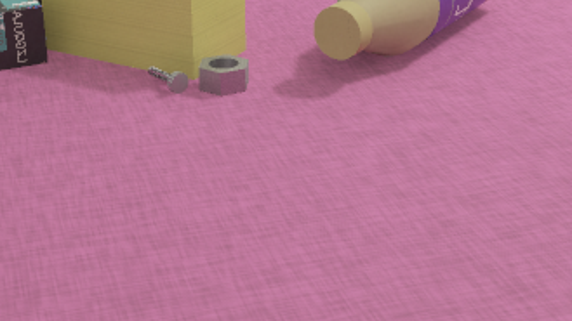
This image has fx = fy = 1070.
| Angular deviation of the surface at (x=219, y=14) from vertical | 0 degrees |
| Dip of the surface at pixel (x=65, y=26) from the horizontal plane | 90 degrees |
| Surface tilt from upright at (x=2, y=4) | 89 degrees |
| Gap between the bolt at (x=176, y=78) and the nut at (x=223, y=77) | 6 millimetres |
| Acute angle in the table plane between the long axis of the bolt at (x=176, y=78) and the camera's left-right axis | 47 degrees |
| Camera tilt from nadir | 64 degrees |
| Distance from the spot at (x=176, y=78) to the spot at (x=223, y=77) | 26 millimetres |
